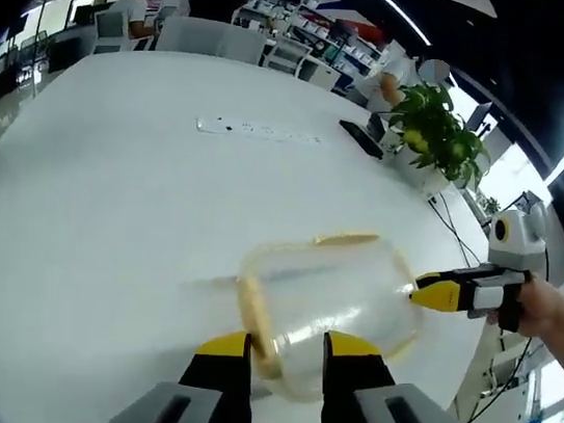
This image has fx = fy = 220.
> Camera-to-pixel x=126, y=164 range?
About 9 inches.
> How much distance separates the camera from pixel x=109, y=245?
About 6 inches.
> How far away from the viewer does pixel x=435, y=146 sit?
About 20 inches.
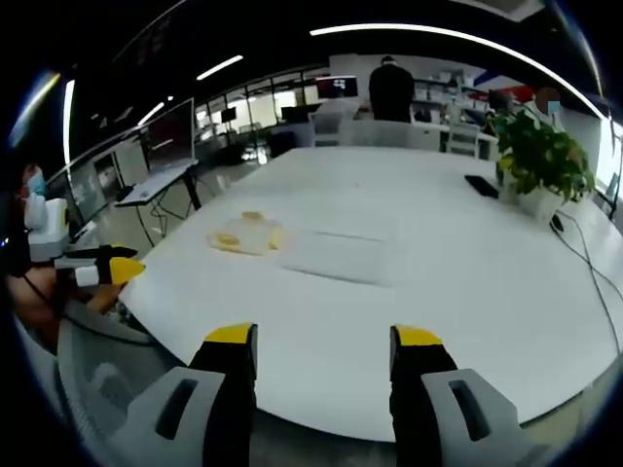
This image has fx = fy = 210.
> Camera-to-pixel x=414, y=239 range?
About 14 inches.
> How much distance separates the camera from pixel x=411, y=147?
About 41 inches.
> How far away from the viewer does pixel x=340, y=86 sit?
About 108 inches.
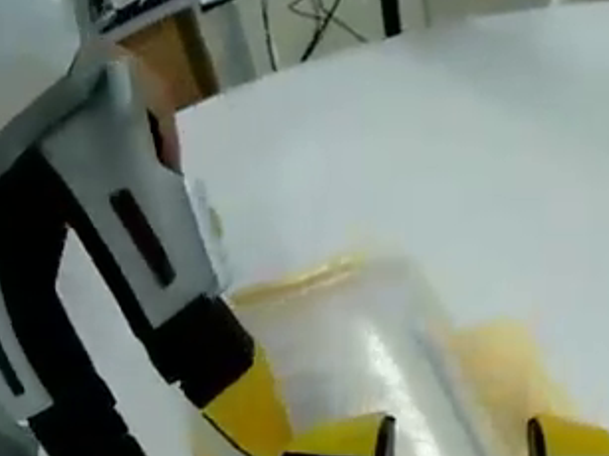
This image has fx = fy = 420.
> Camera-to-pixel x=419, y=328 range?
About 9 inches.
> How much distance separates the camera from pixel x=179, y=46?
About 66 inches.
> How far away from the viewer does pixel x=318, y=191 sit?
About 13 inches.
